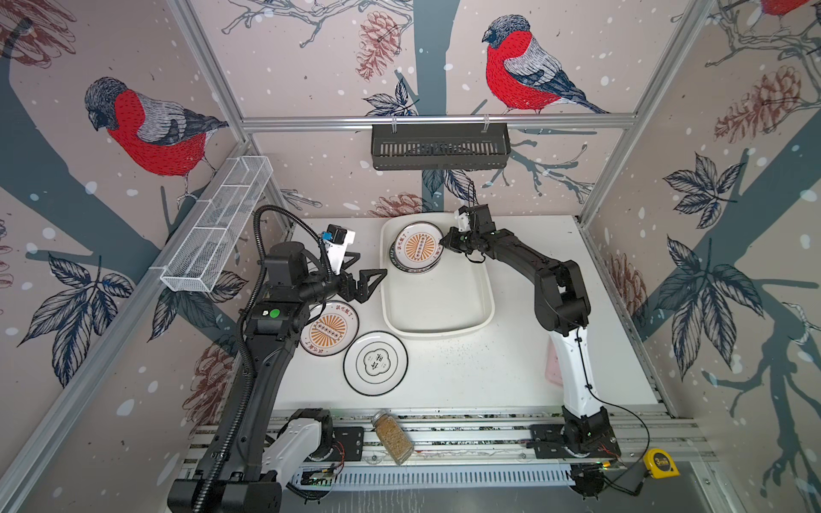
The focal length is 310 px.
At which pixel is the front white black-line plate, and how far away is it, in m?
(376, 363), 0.871 m
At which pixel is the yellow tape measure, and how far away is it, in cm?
(658, 463), 69.7 cm
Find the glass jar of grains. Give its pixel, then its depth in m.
(399, 446), 0.701 m
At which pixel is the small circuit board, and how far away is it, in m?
(310, 478), 0.719 m
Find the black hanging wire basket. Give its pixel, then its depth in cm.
(486, 145), 96.1 cm
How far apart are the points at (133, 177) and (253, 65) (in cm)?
42.3
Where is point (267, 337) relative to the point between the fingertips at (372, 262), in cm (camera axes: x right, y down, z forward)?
-12.6, 10.4, -22.7
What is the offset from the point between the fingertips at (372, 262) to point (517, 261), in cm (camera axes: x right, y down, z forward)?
33.1, -0.1, 1.0
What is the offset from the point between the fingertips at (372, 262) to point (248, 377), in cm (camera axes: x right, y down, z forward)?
-13.3, 14.8, -26.5
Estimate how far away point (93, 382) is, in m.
0.502
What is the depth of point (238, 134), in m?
0.950
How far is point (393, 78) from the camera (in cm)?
88.0
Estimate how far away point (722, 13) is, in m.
0.685
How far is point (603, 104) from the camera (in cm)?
91.4
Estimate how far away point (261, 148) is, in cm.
102.8
